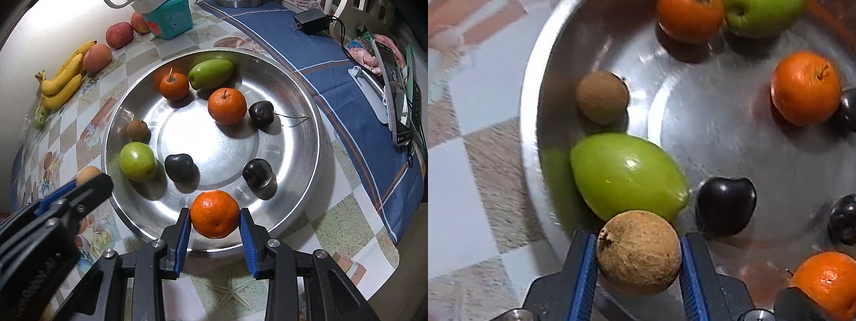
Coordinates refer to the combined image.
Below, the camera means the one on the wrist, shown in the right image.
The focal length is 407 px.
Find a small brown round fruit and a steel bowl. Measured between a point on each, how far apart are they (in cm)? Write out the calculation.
Small brown round fruit: pixel (640, 251), depth ≈ 11.0 cm
Steel bowl: pixel (534, 101), depth ≈ 16.7 cm
Difference across the image ≈ 6.4 cm
Depth difference = 16.7 - 11.0 = 5.7 cm
Straight-line distance = sqrt(difference across the image^2 + depth difference^2) = sqrt(6.4^2 + 5.7^2) = 8.6 cm
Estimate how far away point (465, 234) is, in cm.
17.5
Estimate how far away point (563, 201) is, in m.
0.162
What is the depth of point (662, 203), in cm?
16.0
